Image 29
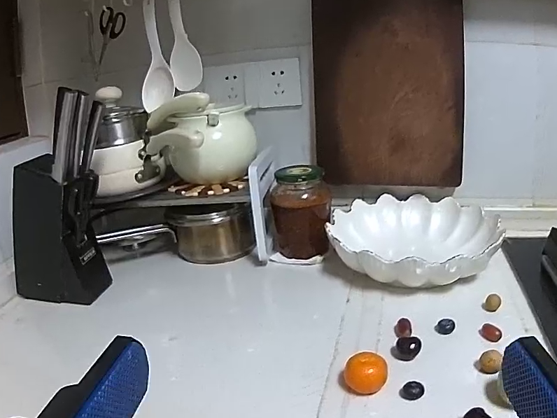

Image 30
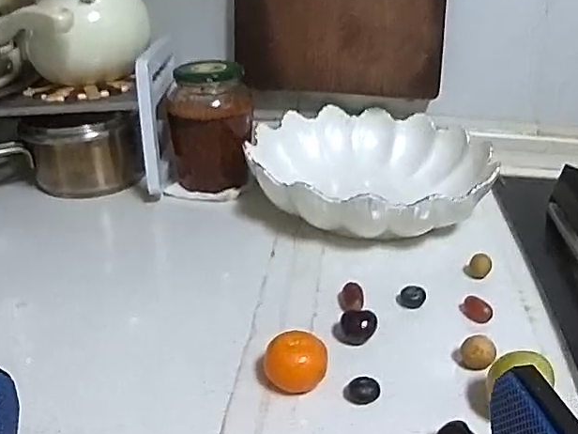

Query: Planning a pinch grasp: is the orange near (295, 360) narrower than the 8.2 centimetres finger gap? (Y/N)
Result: Y
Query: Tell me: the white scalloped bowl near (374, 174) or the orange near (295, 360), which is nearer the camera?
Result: orange
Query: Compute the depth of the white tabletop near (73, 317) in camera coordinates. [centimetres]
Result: 47.5
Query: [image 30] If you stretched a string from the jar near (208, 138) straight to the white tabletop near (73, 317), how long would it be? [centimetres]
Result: 26.5
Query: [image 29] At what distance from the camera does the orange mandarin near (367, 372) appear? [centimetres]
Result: 40.5
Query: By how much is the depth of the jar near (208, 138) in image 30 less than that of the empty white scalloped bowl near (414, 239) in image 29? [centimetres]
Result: 10.9
